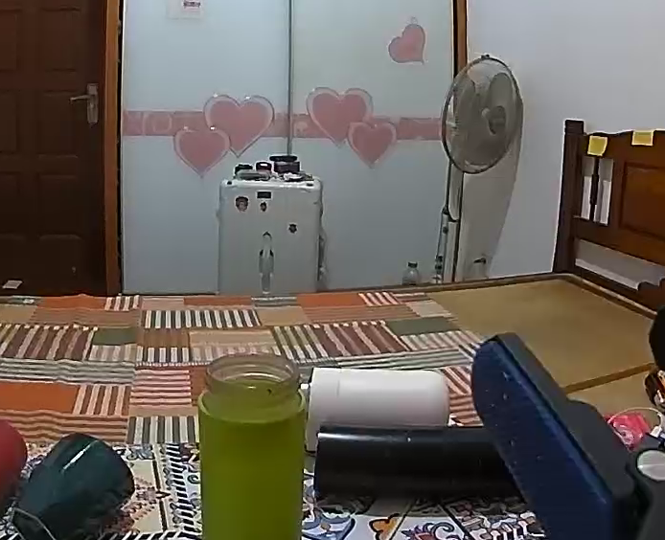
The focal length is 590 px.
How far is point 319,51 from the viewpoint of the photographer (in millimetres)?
2327

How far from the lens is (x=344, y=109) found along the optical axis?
95.18 inches

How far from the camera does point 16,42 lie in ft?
8.00

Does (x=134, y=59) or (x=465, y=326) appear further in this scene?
(x=134, y=59)

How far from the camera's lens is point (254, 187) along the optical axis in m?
2.03

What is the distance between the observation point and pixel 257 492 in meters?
0.32

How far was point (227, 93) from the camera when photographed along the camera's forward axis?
2.27 metres

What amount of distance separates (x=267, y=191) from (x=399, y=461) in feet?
5.39

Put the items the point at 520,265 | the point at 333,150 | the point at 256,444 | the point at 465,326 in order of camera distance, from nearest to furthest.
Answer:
1. the point at 256,444
2. the point at 465,326
3. the point at 520,265
4. the point at 333,150

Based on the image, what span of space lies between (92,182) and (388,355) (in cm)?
204.1

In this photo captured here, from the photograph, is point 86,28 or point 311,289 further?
point 86,28

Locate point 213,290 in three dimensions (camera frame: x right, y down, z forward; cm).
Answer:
(-49.7, 9.0, 244.5)

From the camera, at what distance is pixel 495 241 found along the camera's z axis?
244.3 cm

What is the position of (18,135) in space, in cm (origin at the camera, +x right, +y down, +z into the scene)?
(-154.5, -63.8, 256.2)

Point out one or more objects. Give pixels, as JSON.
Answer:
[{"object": "bed", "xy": [230, 340]}]

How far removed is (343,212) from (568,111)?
1.05 m

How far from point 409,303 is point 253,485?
1358 millimetres

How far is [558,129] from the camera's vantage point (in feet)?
6.46
